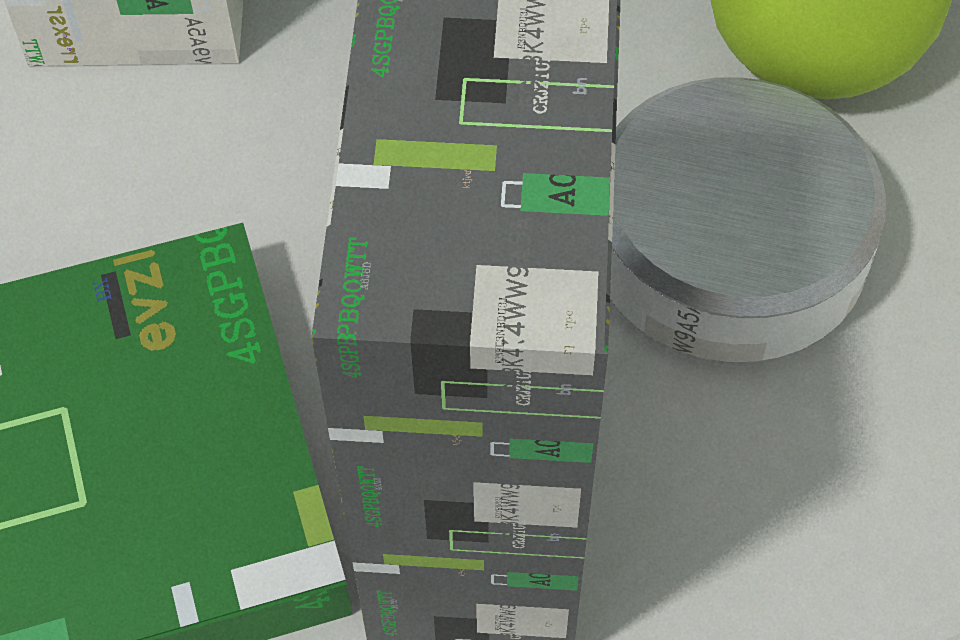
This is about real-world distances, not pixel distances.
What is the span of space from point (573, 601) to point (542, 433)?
91 millimetres

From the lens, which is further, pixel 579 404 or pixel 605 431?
pixel 605 431

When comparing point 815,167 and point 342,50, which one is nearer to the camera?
point 815,167

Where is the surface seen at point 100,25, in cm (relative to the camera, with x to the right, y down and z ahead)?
(-12.1, -9.4, 55.0)

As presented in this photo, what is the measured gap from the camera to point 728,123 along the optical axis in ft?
1.675

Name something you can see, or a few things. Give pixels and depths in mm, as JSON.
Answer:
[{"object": "can", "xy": [741, 219], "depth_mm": 493}]

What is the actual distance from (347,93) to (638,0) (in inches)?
9.98

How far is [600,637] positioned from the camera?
1.529 ft

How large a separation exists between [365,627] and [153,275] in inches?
4.86

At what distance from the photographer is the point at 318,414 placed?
501mm

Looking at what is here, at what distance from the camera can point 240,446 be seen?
47.0cm

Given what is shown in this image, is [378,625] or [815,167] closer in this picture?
[378,625]

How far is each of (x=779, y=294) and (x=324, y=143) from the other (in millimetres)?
159

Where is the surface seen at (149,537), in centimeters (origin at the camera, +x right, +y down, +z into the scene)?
(-8.8, 5.8, 45.7)

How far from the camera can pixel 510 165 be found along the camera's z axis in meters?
0.339

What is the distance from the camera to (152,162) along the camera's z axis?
0.548 meters

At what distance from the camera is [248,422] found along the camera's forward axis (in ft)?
1.556

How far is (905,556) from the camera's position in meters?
0.477
